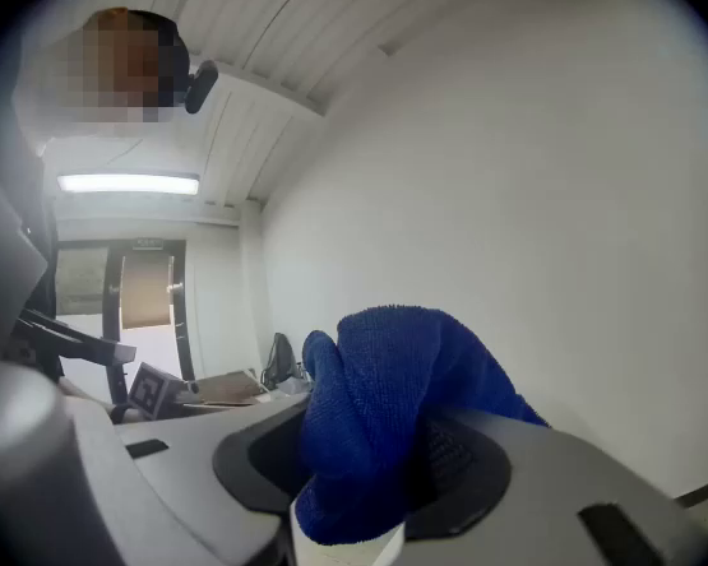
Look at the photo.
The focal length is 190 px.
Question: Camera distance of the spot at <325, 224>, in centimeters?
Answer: 114.9 cm

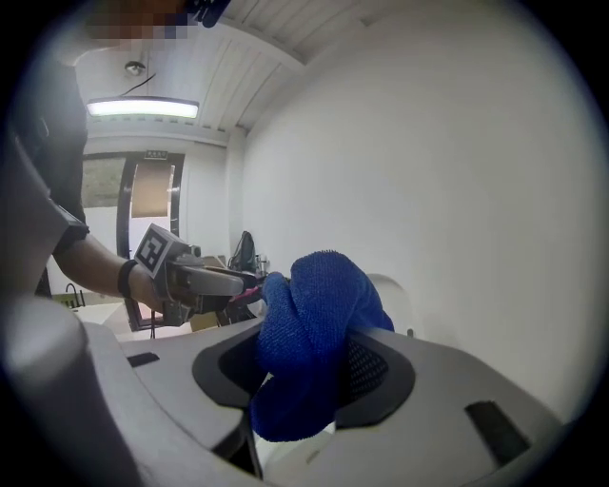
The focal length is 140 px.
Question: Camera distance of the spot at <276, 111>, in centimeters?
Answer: 110.9 cm

